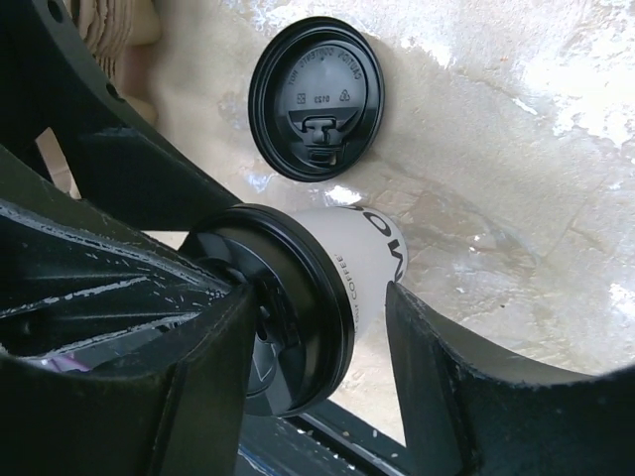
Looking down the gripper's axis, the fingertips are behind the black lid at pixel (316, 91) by 14.2 cm.
